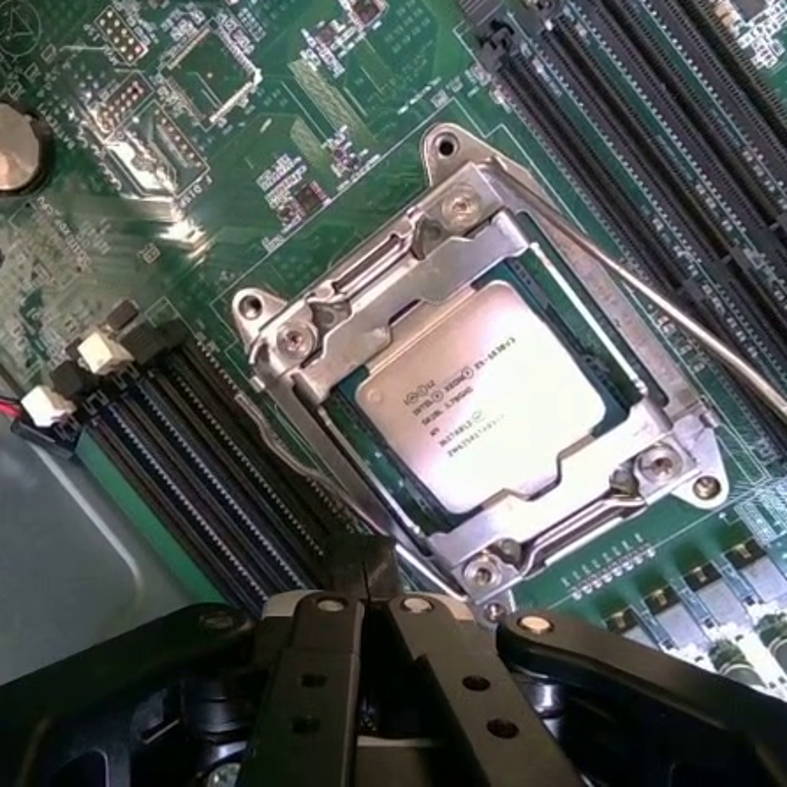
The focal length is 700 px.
the square silver-topped cpu width (real) = 4.2 centimetres
